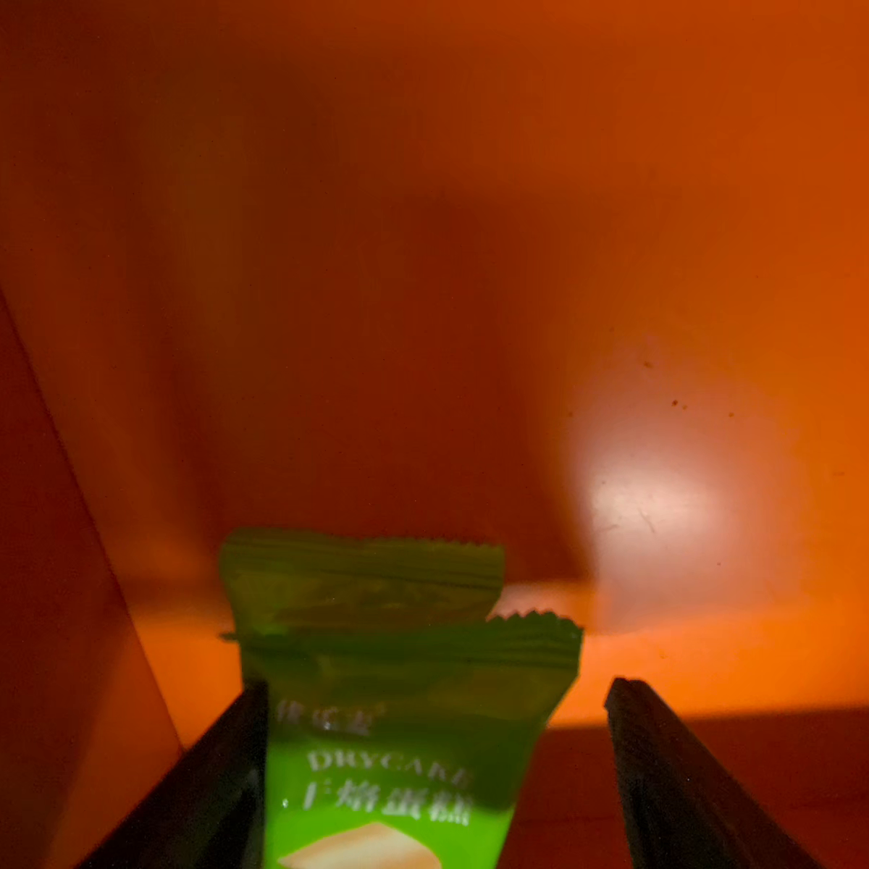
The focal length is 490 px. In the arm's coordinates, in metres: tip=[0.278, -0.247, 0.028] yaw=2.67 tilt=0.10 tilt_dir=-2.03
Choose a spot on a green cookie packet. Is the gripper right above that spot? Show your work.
Green cookie packet: at (418, 758)
Spot straight below the gripper: (446, 707)
Error right in the picture: about -0.004 m
Error up in the picture: about 0.008 m, after correcting for the viewing angle (in raw pixels, the point is below the landing spot)
Picture right, in the arm's axes = (cos(yaw), sin(yaw)) = (cos(2.67), sin(2.67)) = (-0.891, 0.454)
Picture up, in the arm's axes = (-sin(yaw), cos(yaw)) = (-0.454, -0.891)
Move = error right * picture right + error up * picture up = -0.004 * (-0.891, 0.454) + 0.008 * (-0.454, -0.891) = (0.000, -0.009) m
Goal = tip + move = (0.278, -0.247) + (0.000, -0.009) = (0.278, -0.256) m
Distance to move = sqrt(0.000^2 + (-0.009)^2) = 0.009 m
Lined up (within 0.02 m)? 0.009 < 0.02, so yes
